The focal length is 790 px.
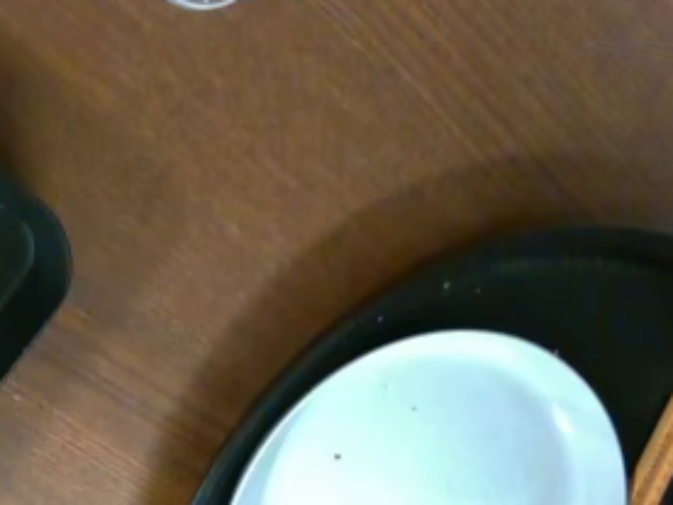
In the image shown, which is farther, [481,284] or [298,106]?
[481,284]

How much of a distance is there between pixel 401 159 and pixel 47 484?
0.186m

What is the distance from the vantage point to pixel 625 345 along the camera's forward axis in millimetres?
373

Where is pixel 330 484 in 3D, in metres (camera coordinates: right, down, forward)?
(-0.003, 0.095, 0.323)

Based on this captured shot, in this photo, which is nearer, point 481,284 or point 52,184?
point 52,184

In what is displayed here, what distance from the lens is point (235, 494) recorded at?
0.969ft

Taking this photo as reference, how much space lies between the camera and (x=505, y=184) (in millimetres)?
344

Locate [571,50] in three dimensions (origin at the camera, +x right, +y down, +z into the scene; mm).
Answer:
(93, -81, 348)

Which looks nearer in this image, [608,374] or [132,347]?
[132,347]

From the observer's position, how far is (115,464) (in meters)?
0.292

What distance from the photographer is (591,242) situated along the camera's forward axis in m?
0.350

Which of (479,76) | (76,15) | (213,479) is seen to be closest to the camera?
(76,15)

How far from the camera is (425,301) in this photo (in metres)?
0.326

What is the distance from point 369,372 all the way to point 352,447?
3.3cm

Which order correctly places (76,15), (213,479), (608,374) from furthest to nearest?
(608,374), (213,479), (76,15)

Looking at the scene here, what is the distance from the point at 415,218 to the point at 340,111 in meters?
0.054

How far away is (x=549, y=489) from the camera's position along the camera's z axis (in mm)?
364

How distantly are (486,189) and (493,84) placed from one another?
0.135 feet

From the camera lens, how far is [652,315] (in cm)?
37.6

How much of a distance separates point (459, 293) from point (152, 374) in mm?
130

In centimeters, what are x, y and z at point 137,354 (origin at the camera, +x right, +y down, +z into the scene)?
(-7.5, 3.8, 29.0)

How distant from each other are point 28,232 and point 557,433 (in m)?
0.239

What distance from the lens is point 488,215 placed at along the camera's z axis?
342 millimetres
